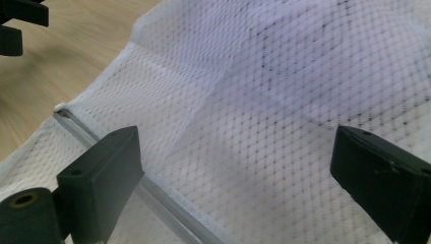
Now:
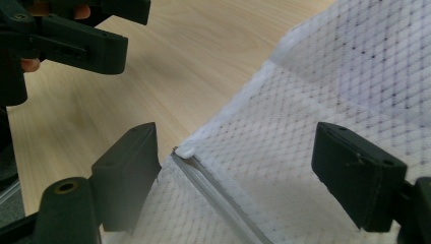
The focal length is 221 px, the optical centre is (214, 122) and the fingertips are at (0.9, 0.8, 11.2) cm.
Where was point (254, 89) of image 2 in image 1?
[119, 62]
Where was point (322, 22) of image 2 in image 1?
[162, 13]
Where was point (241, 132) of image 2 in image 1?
[108, 92]
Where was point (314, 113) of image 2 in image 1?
[159, 74]
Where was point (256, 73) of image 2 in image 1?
[122, 51]
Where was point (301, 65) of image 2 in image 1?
[149, 42]
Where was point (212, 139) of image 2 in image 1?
[87, 100]
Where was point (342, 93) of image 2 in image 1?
[176, 58]
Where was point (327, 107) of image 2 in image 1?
[167, 69]
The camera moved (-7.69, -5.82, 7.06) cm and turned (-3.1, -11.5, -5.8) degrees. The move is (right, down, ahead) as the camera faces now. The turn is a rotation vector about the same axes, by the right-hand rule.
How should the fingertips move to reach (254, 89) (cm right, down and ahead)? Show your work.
In image 1: (119, 62)
Lens distortion: small
Without the rotation = (119, 62) rotated by (3.1, 11.5, 5.8) degrees = (173, 46)
Shift in x = 173 − 254 = -81 px
Pixels from centre = 173 − 214 = -41 px
Depth = (focal length × move right − pixels from centre × move ahead) / shift = (221 × (-7.69) − (-41) × 7.06) / (-81) = (-1699.49 − (-289.46)) / (-81) = -1410.03 / (-81) = 17.4 cm
Right of the camera = (x − centre x) × depth / focal length = (254 − 214) × 17.4 / 221 = 3.1 cm
Down from the camera = (y − centre y) × depth / focal length = (89 − 122) × 17.4 / 221 = -2.6 cm
From the fingertips = (right, down, depth) − fingertips = (3.1, -2.6, 17.4) − (0.9, 0.8, 11.2) = (2.2, -3.4, 6.2) cm
Is that point where the fingertips would close? no
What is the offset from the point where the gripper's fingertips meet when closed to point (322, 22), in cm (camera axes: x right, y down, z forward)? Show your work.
In image 1: (162, 13)
Lens distortion: small
Without the rotation = (162, 13) rotated by (3.1, 11.5, 5.8) degrees = (218, -2)
Shift in x = 218 − 322 = -104 px
Pixels from centre = 218 − 214 = 4 px
Depth = (focal length × move right − pixels from centre × move ahead) / shift = (221 × (-7.69) − 4 × 7.06) / (-104) = (-1699.49 − 28.24) / (-104) = -1727.73 / (-104) = 16.6 cm
Right of the camera = (x − centre x) × depth / focal length = (322 − 214) × 16.6 / 221 = 8.1 cm
Down from the camera = (y − centre y) × depth / focal length = (22 − 122) × 16.6 / 221 = -7.5 cm
From the fingertips = (right, down, depth) − fingertips = (8.1, -7.5, 16.6) − (0.9, 0.8, 11.2) = (7.2, -8.3, 5.4) cm
Is that point where the fingertips would close? no
